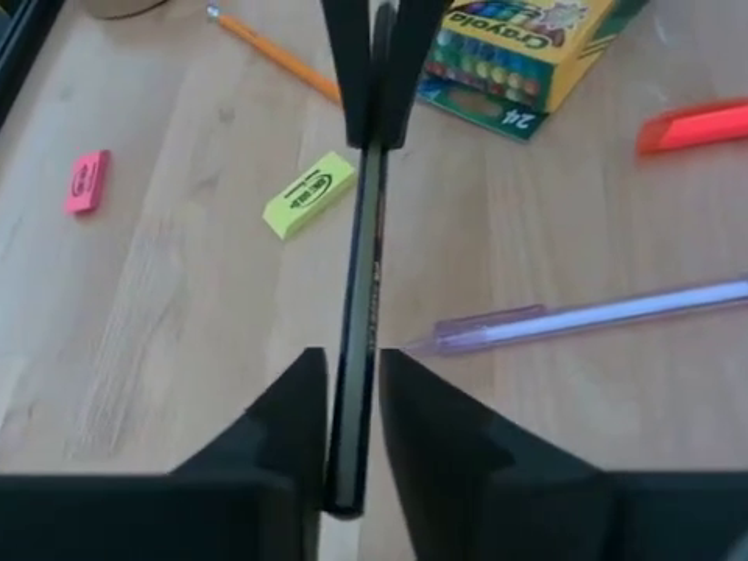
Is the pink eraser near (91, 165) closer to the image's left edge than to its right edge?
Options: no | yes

yes

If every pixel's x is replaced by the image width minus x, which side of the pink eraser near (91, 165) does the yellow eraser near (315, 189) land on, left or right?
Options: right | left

left

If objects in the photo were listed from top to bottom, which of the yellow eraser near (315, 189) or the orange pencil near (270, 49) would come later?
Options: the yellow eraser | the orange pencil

the yellow eraser

